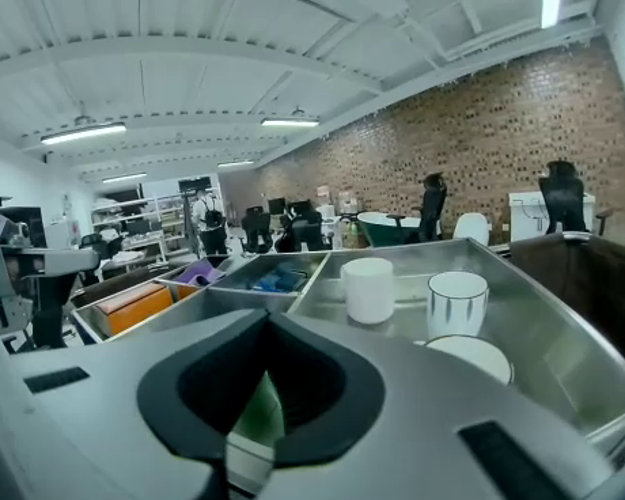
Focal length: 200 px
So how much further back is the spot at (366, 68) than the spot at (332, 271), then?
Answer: Around 174 cm, I think.
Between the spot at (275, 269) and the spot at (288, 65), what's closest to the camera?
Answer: the spot at (275, 269)
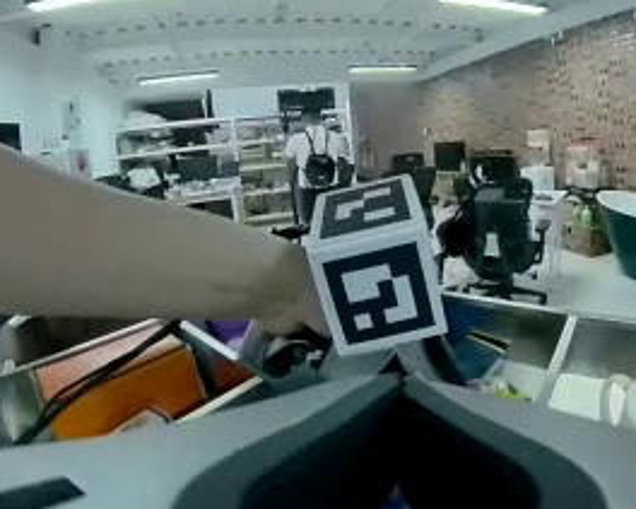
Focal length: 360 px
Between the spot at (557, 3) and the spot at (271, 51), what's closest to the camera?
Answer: the spot at (557, 3)
